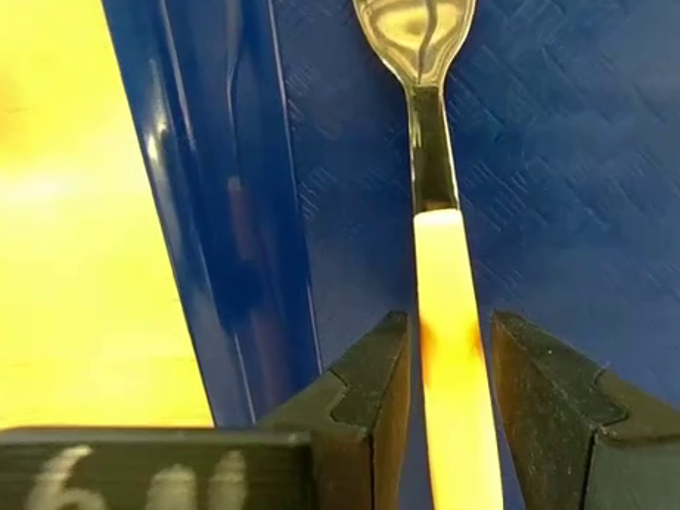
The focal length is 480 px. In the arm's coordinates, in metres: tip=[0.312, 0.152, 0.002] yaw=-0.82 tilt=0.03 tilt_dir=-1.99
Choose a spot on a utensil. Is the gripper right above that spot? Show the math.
Utensil: at (416, 14)
Spot straight below the gripper: (456, 332)
Offset right in the picture ≈ -0.009 m
Offset up in the picture ≈ 0.067 m
Picture right, in the arm's axes = (cos(yaw), sin(yaw)) = (cos(-0.82), sin(-0.82)) = (0.682, -0.731)
Picture up, in the arm's axes = (-sin(yaw), cos(yaw)) = (0.731, 0.682)
Move = offset right * picture right + offset up * picture up = -0.009 * (0.682, -0.731) + 0.067 * (0.731, 0.682) = (0.043, 0.052) m
New position = tip + move = (0.312, 0.152) + (0.043, 0.052) = (0.355, 0.204) m
Distance to move = sqrt(0.043^2 + 0.052^2) = 0.067 m
Lined up (within 0.02 m)? 0.067 >= 0.02, so no
